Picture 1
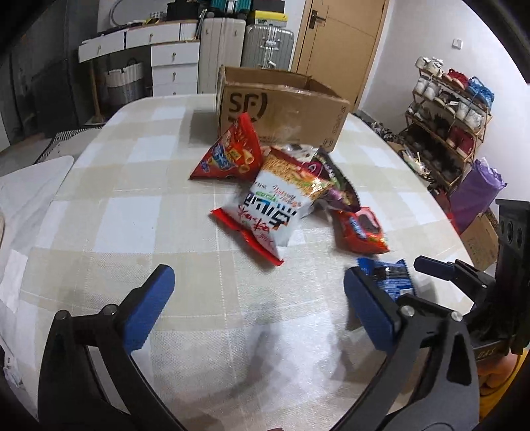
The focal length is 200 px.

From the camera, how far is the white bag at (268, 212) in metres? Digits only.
0.221
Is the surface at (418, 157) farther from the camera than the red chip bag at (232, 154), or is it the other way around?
surface at (418, 157)
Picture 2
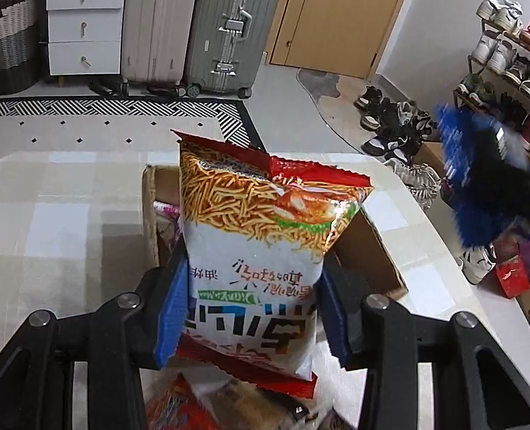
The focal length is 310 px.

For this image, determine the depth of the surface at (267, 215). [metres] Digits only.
0.100
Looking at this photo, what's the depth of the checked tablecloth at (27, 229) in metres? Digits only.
0.335
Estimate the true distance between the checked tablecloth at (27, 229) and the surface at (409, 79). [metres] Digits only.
2.927
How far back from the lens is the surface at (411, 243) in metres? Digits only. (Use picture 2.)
0.530
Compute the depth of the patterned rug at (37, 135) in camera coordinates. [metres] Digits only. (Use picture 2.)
1.151
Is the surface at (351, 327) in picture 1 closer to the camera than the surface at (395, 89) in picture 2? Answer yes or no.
yes
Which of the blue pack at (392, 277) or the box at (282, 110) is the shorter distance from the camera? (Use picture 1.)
blue pack
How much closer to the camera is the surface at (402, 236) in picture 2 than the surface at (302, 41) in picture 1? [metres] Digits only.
1.276
